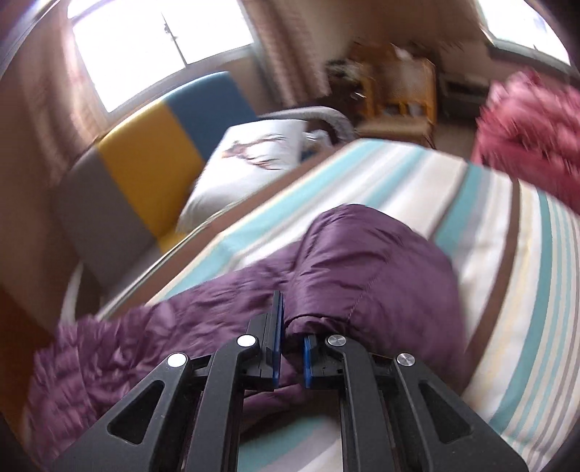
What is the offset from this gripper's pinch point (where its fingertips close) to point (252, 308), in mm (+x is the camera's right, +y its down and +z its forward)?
(-32, 17, 42)

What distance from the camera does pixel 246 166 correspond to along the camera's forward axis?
0.57 m

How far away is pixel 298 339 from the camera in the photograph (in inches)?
3.45

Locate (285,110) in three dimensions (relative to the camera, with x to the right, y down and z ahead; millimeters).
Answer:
(-21, -568, 845)

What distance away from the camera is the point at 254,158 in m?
0.59

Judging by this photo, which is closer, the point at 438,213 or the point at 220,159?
the point at 438,213

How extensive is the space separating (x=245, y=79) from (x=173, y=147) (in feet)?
2.28

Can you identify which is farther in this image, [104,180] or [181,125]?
[181,125]

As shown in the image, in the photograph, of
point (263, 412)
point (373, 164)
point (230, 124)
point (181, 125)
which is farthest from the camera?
point (230, 124)

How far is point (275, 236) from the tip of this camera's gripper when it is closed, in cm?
12.4

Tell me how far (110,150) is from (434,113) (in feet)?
4.88

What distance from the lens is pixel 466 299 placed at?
12.3 centimetres

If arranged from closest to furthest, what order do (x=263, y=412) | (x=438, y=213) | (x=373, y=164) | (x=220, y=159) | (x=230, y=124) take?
(x=263, y=412) < (x=438, y=213) < (x=373, y=164) < (x=220, y=159) < (x=230, y=124)

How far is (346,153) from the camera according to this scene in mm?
349

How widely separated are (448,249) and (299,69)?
140.3cm

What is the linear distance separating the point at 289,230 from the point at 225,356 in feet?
0.62

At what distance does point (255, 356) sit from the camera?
0.242ft

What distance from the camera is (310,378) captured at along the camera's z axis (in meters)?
0.07

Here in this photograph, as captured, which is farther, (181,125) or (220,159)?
(181,125)

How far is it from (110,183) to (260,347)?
98.9 cm

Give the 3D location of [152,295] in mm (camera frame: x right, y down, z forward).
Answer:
(-180, 69, 242)

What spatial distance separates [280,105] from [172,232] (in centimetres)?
106.0

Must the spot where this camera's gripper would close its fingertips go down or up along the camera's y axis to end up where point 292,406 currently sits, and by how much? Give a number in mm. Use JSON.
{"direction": "down", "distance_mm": 71}

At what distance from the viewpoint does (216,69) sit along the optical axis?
3.198ft

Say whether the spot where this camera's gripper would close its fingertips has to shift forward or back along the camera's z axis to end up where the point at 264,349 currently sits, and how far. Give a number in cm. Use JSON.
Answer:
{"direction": "back", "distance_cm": 5.1}

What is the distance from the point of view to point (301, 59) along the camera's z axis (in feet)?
3.31

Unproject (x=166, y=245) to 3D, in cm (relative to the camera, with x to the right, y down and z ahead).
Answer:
(-46.0, 1.5, 73.6)
